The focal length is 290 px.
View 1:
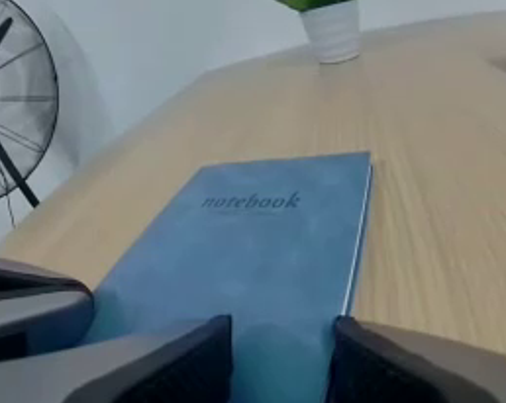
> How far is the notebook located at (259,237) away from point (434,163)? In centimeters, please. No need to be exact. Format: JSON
{"result_cm": 12}
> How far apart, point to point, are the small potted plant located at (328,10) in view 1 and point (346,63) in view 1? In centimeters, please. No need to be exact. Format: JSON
{"result_cm": 9}
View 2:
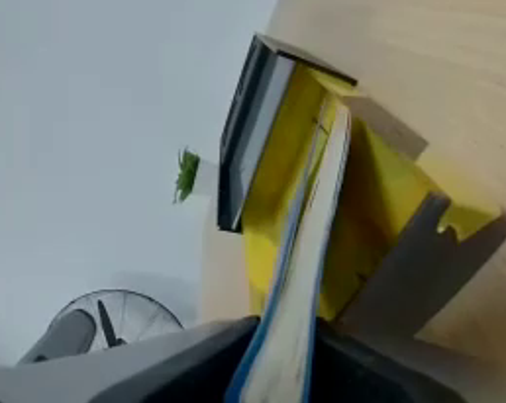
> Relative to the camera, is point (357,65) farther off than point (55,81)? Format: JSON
{"result": false}
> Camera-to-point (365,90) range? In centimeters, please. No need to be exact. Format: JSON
{"result_cm": 23}
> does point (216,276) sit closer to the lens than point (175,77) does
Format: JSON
{"result": true}
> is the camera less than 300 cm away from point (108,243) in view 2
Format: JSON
{"result": true}
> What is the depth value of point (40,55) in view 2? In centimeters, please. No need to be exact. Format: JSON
{"result_cm": 84}
